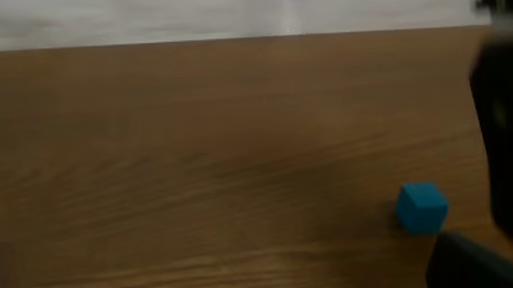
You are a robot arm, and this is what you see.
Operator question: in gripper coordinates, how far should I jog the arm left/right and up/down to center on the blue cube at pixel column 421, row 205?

It's 14.9 centimeters to the right and 15.2 centimeters down in the gripper's frame.

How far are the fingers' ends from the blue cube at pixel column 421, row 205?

It's 29.4 centimeters.

